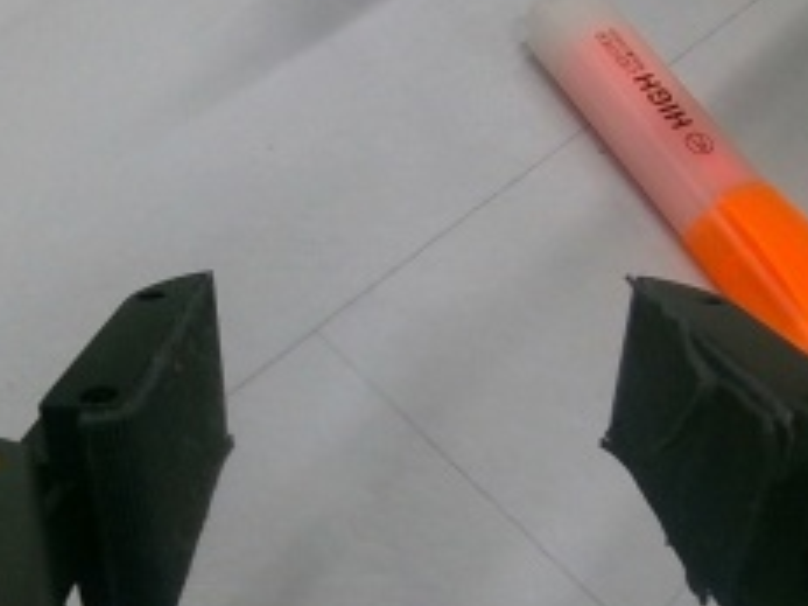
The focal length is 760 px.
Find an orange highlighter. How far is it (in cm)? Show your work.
Position in the image: (774, 267)
Edges: (656, 205), (726, 141)
Span in pixels = sqrt((726 - 656)^2 + (205 - 141)^2) = 95 px
True span ≈ 2.2 cm
Distance = focal length * true span / span in pixels = 760 * 2.2 / 95 = 17.6 cm
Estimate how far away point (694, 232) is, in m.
0.181
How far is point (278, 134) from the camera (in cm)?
19.7
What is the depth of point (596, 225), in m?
0.189
